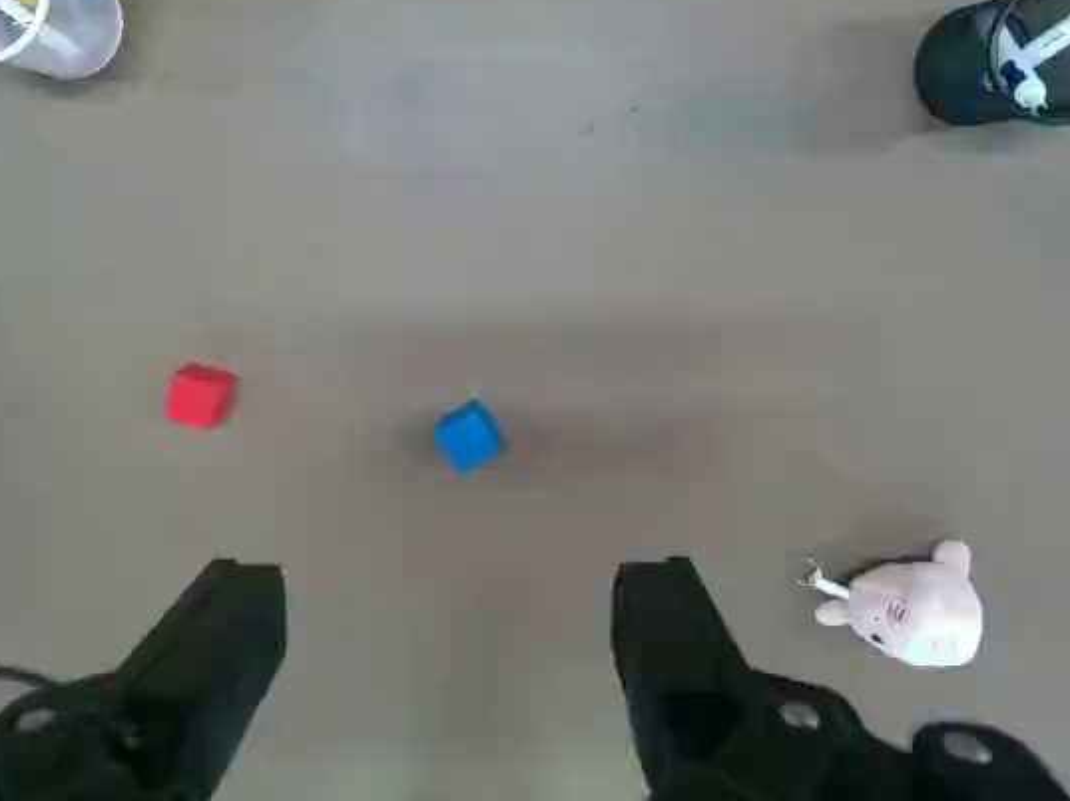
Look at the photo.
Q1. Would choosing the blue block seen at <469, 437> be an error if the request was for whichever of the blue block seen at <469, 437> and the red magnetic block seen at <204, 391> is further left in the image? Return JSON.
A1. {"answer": "yes"}

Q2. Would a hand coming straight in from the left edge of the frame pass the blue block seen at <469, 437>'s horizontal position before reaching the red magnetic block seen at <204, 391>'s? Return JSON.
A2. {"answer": "no"}

